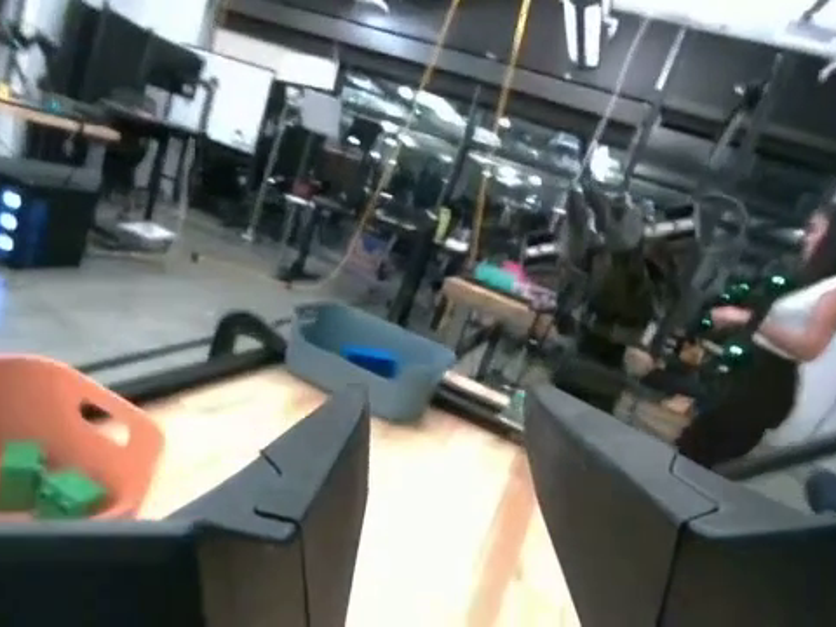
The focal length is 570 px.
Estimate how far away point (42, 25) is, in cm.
372.1
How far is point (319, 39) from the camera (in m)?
4.920
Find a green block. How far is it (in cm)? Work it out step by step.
Location: (68, 497)
Opposite edges: (39, 494), (105, 494)
Span in pixels = 105 - 39 = 66 px
Real span ≈ 3.8 cm
Distance = focal length * real span / span in pixels = 570 * 3.8 / 66 = 32.8 cm
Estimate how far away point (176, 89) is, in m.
4.308
